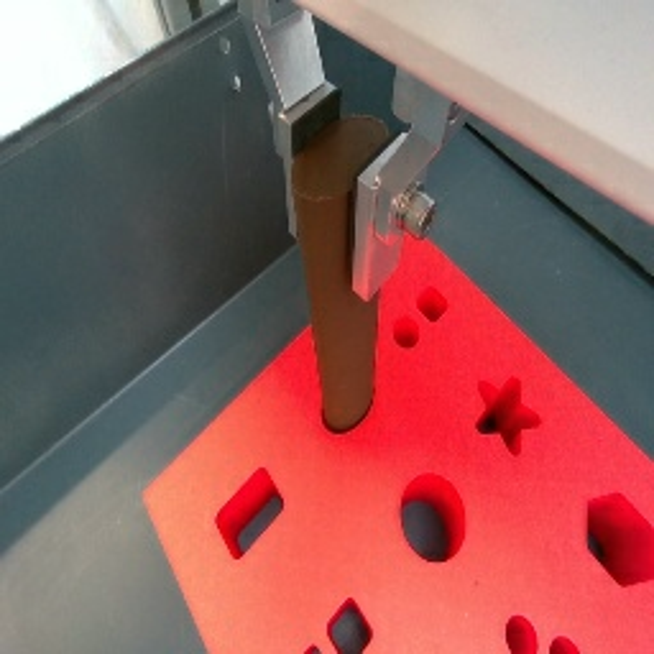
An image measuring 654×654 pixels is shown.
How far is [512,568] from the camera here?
20.3 centimetres

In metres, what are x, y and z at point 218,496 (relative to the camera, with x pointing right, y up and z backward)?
(-0.058, -0.073, -0.228)

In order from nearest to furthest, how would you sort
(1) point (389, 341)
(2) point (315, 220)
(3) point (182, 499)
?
1. (2) point (315, 220)
2. (3) point (182, 499)
3. (1) point (389, 341)

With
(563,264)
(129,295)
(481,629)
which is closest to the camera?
(481,629)

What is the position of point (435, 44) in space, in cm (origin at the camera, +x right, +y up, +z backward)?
(2.1, 3.9, -7.3)

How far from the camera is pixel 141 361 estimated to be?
316mm

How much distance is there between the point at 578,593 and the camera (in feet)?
0.644

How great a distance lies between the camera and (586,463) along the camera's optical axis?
0.221 meters

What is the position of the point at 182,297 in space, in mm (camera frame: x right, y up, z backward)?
(-109, 17, -316)

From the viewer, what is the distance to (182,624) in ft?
0.813

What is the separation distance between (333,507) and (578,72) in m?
0.195

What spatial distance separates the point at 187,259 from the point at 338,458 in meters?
0.166

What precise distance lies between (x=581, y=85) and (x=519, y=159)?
1.174ft

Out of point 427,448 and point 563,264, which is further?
point 563,264

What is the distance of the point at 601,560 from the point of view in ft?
0.790

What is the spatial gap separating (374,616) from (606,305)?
0.264 meters

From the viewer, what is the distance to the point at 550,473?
220 mm

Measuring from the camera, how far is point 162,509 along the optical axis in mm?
227

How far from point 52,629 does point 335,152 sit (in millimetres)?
285

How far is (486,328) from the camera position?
0.259 meters

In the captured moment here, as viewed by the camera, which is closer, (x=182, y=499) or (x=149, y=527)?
(x=182, y=499)

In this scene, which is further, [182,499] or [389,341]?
[389,341]

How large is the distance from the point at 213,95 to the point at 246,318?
0.130 metres
